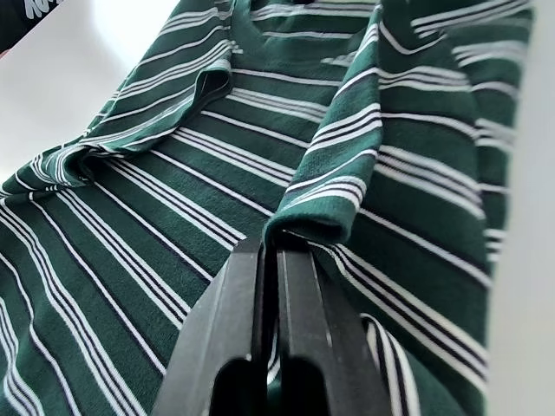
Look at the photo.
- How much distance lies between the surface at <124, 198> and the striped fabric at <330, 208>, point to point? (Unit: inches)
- The 3D distance between the surface at <124, 198> and the striped fabric at <330, 208> comes to 5.7 in.
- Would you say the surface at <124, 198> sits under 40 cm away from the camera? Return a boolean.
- true
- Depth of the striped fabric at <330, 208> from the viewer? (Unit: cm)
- The estimated depth of the striped fabric at <330, 208> from the camera is 7.8 cm.
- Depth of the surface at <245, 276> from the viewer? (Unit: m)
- The surface at <245, 276> appears at a camera distance of 0.069 m.
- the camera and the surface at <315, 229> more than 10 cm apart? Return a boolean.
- false
